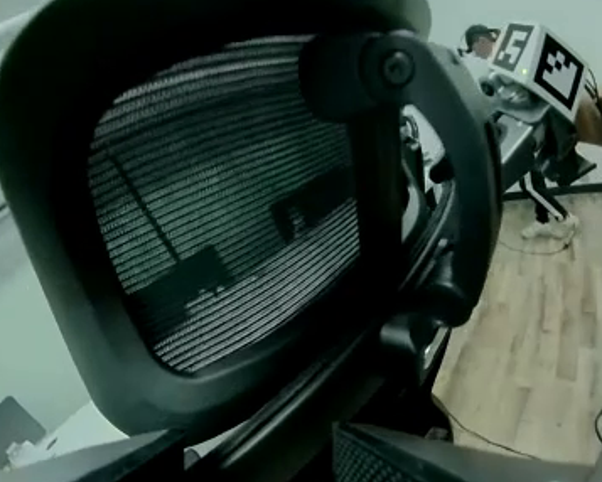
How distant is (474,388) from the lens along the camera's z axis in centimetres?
92.5

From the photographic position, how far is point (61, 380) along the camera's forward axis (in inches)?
30.11

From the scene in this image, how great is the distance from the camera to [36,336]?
74.6cm

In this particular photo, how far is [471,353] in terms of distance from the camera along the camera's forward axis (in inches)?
43.78

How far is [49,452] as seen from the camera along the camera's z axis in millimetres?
423

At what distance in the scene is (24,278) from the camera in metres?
0.772

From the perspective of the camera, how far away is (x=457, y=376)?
1024 millimetres

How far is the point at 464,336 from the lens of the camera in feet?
4.037
